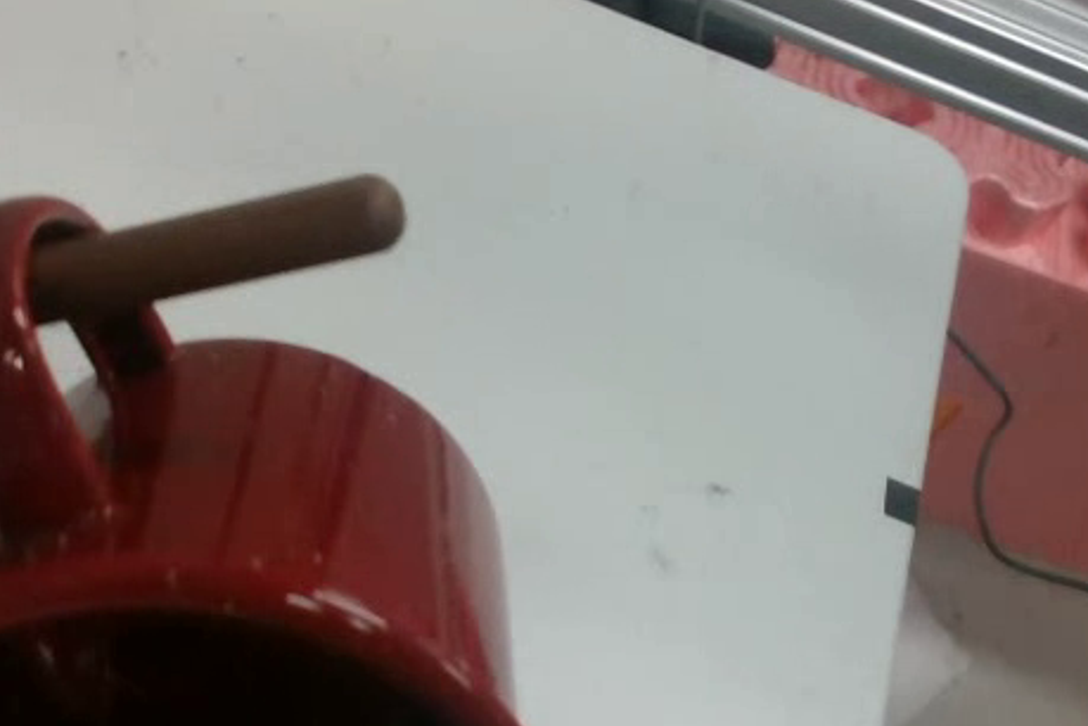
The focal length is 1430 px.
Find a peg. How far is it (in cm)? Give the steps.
Position in the image: (221, 252)
Edge pixels: (35, 289), (401, 209)
Span in the image = √((401 - 35)² + (289 - 209)²) = 375 px
True span ≈ 4.6 cm
Depth = focal length · true span / span in the image = 1430 · 4.6 / 375 = 17.5 cm
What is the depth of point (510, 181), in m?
0.60
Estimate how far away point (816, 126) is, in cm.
65.8
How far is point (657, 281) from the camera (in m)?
0.58
